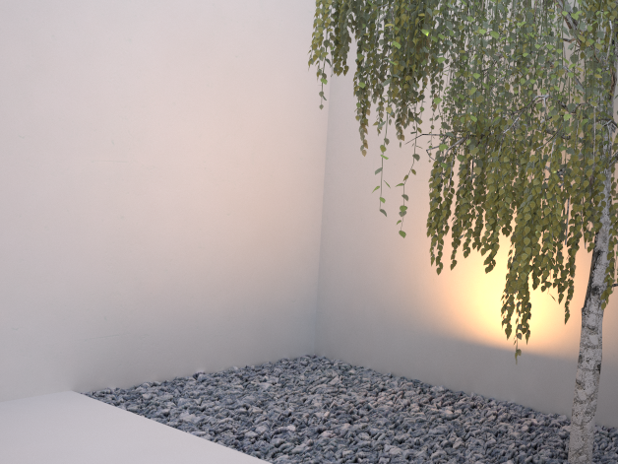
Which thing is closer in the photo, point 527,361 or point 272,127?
point 527,361

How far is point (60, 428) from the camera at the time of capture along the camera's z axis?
395 cm

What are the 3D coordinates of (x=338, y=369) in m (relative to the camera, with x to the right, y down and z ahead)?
(0.19, 0.83, 5.15)

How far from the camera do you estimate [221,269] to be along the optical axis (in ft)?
16.5

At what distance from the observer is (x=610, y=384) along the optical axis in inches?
151

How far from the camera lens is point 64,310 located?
4.52m

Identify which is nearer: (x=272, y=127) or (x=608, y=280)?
(x=608, y=280)

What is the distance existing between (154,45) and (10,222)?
110 centimetres

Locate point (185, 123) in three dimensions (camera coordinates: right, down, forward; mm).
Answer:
(-621, -570, 4818)

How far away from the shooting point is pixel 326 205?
5426 mm

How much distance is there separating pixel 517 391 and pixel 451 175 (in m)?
1.95

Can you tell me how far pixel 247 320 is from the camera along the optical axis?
5.18 m

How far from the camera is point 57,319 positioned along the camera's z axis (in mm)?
4502

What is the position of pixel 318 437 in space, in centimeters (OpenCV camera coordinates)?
(6, 92, 384)

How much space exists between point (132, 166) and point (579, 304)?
93.4 inches

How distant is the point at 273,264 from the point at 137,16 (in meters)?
1.56

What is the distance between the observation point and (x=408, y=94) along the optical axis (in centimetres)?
302

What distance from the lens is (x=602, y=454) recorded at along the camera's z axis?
3.47 meters

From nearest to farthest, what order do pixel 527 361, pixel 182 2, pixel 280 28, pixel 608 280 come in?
pixel 608 280 < pixel 527 361 < pixel 182 2 < pixel 280 28

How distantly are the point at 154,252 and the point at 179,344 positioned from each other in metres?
0.53

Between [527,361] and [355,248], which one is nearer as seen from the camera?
[527,361]

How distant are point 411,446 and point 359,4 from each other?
6.18 ft

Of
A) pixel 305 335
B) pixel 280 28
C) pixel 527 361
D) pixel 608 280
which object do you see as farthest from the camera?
pixel 305 335
